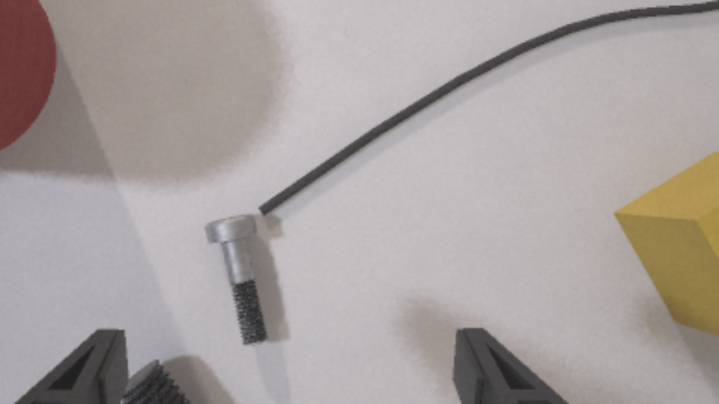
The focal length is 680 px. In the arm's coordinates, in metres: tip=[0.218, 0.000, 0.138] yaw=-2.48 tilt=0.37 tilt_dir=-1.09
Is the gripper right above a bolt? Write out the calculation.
Bolt: at (239, 273)
Where the gripper would land: (270, 280)
Error right in the image ≈ -0.013 m
Error up in the image ≈ 0.005 m
Image right, in the arm's axes = (cos(yaw), sin(yaw)) = (cos(-2.48), sin(-2.48)) = (-0.789, -0.614)
Image up, in the arm's axes = (-sin(yaw), cos(yaw)) = (0.614, -0.789)
Move = error right × image right + error up × image up = -0.013 × (-0.789, -0.614) + 0.005 × (0.614, -0.789) = (0.013, 0.004) m
New position = tip + move = (0.218, 0.000) + (0.013, 0.004) = (0.231, 0.004) m
Length of the move = √(0.013² + 0.004²) = 0.014 m
Lined up (within 0.02 m)? 0.014 < 0.02, so yes
